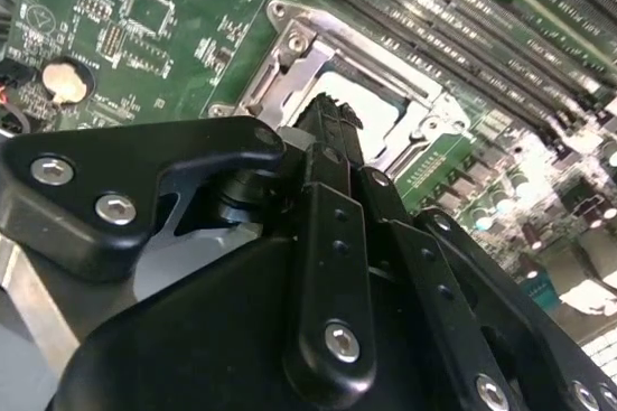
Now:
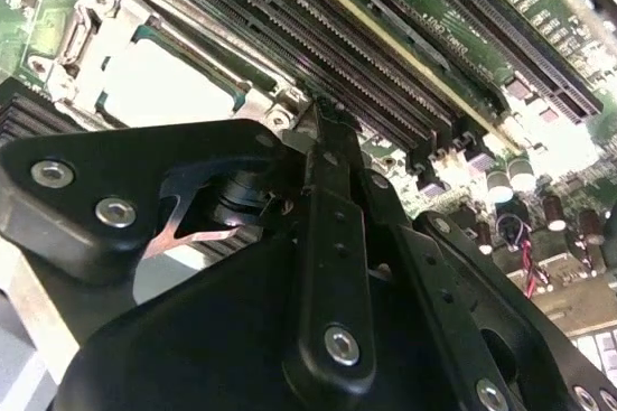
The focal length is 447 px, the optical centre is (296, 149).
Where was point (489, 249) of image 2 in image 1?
[615, 211]
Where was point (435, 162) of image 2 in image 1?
[570, 135]
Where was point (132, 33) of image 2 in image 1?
[318, 68]
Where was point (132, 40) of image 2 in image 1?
[316, 75]
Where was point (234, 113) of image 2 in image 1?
[396, 124]
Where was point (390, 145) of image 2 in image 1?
[521, 132]
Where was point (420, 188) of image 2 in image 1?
[558, 160]
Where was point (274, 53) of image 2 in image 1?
[431, 68]
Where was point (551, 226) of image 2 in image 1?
out of view
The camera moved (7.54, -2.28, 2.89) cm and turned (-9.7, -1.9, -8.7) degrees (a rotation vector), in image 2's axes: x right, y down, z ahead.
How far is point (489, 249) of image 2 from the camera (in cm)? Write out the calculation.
Same point in image 1: (615, 211)
Lens distortion: small
Corrected for the turn = (615, 211) rotated by (9.7, 1.9, 8.7) degrees = (624, 185)
Parallax in x = 624 - 489 = 135 px
Pixels from centre = 624 - 296 = 328 px
Depth = (focal length * move right - pixels from centre * move ahead) / parallax = (447 * 7.54 - 328 * 2.89) / 135 = (3370.38 - 947.92) / 135 = 2422.46 / 135 = 17.9 cm
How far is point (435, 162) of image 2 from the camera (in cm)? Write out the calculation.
Same point in image 1: (570, 135)
Lens distortion: small
Corrected for the turn = (570, 135) rotated by (9.7, 1.9, 8.7) degrees = (599, 102)
Parallax in x = 599 - 435 = 164 px
Pixels from centre = 599 - 296 = 303 px
Depth = (focal length * move right - pixels from centre * move ahead) / parallax = (447 * 7.54 - 303 * 2.89) / 164 = (3370.38 - 875.67) / 164 = 2494.71 / 164 = 15.2 cm
